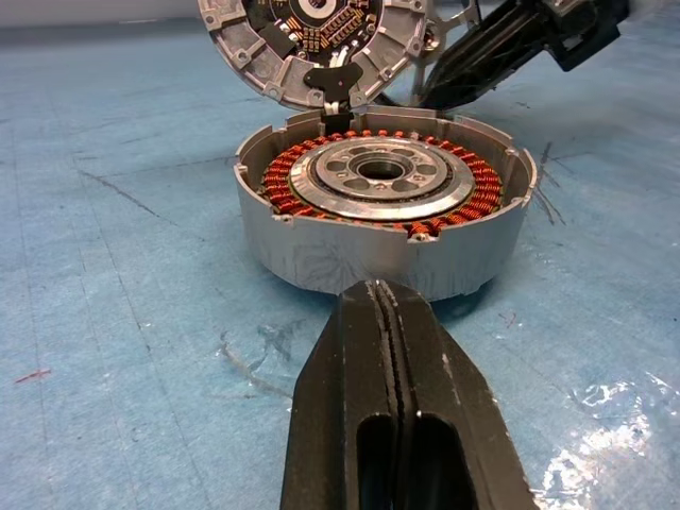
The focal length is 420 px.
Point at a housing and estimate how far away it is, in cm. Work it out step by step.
Position in the image: (383, 202)
Endpoints: (239, 192), (525, 211)
Apparent span = √((525 - 239)² + (211 - 192)²) = 287 px
True span ≈ 8.5 cm
Distance = focal length × true span / apparent span = 420 × 8.5 / 287 = 12.4 cm
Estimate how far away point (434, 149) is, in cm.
15.3
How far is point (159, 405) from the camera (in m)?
0.103
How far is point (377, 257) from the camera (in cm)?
11.3
